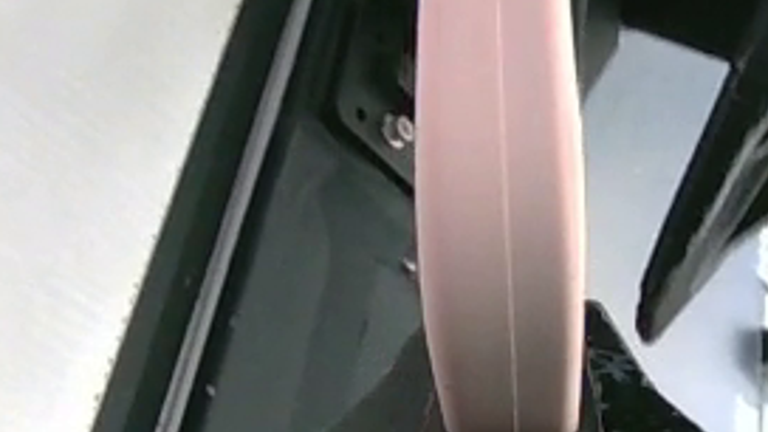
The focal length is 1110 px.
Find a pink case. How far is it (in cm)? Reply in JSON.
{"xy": [501, 148], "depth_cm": 8.5}
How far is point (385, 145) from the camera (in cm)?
45.7
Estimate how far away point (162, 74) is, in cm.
36.8
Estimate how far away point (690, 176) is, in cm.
20.2
